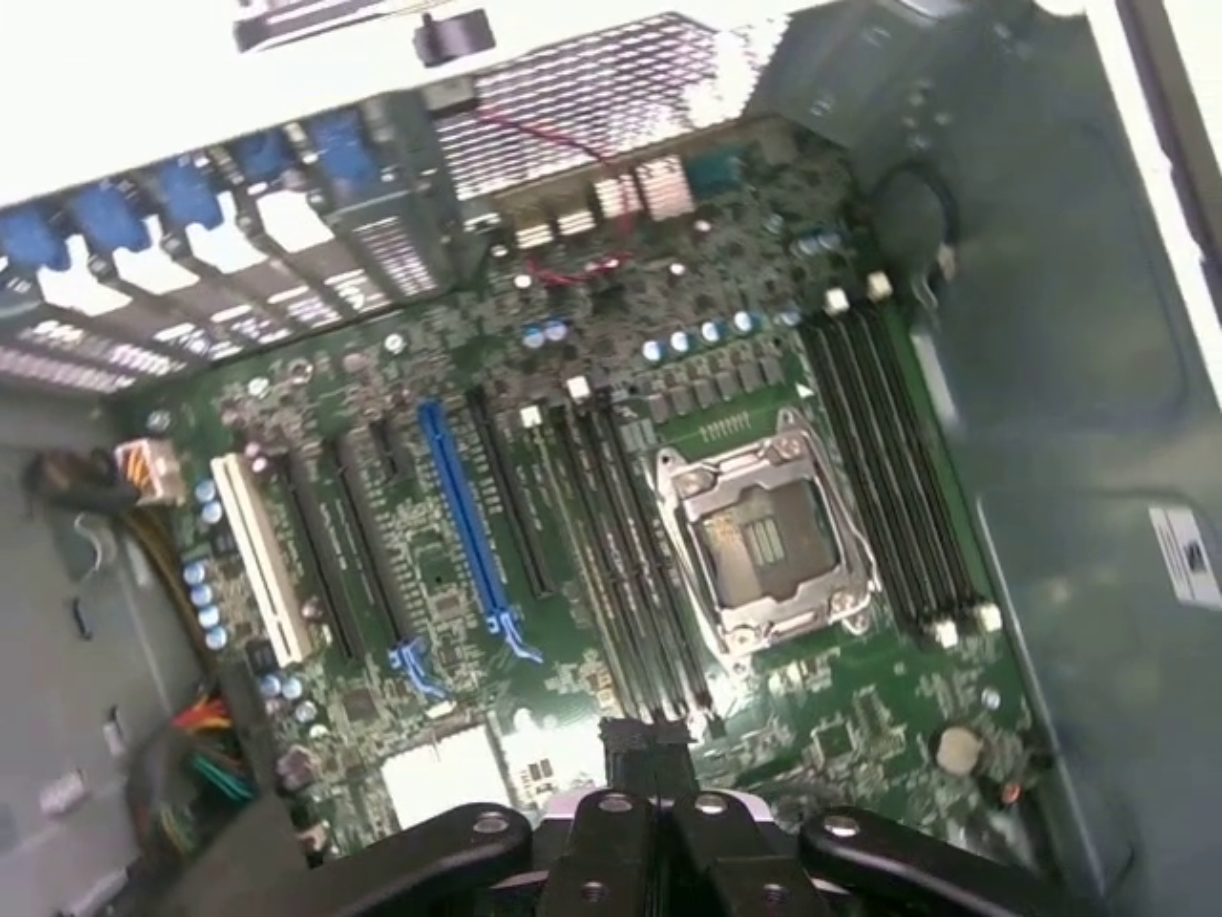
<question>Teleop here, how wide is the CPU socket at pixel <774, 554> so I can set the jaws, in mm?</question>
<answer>77mm</answer>
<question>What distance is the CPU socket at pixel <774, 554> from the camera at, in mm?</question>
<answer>321mm</answer>
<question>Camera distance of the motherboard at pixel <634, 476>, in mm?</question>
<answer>317mm</answer>
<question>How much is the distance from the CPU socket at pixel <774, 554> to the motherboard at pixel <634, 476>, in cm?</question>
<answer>6.8cm</answer>
